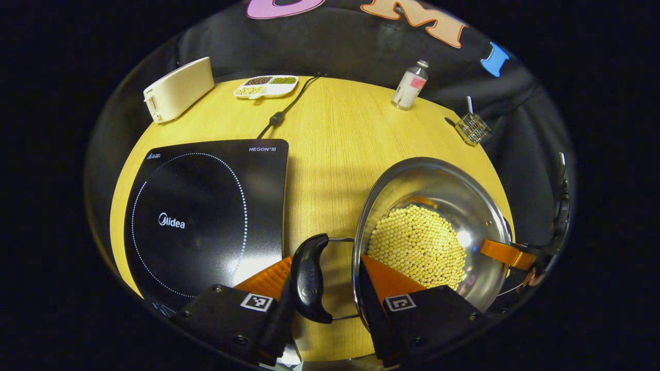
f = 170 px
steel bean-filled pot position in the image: (443,190)
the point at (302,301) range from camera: 80 millimeters
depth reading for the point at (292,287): 89 millimeters
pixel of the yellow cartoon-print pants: Yellow cartoon-print pants not visible
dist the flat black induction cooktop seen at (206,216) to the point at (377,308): 160 millimeters
